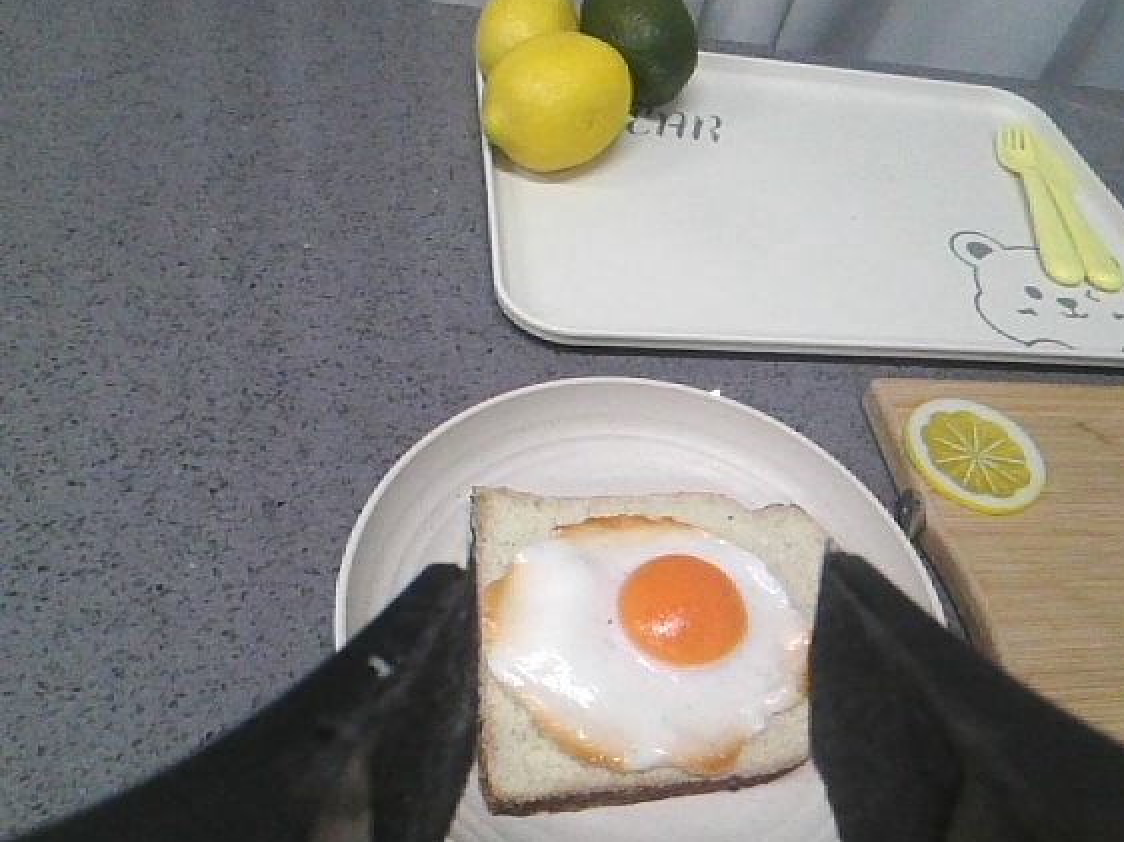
First claim: the lime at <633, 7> is closer to the camera than the fried egg at <651, 645>. Second claim: the fried egg at <651, 645> is closer to the camera than the lime. Which should be rejected, the second claim or the first claim?

the first claim

If a depth map placed the fried egg at <651, 645> at the distance where the lime really is, would the mapped distance for the fried egg at <651, 645> be too low or too high?

too high

Which of the lime or the fried egg at <651, 645> sits with a smaller gap to the image's upper border?

the lime

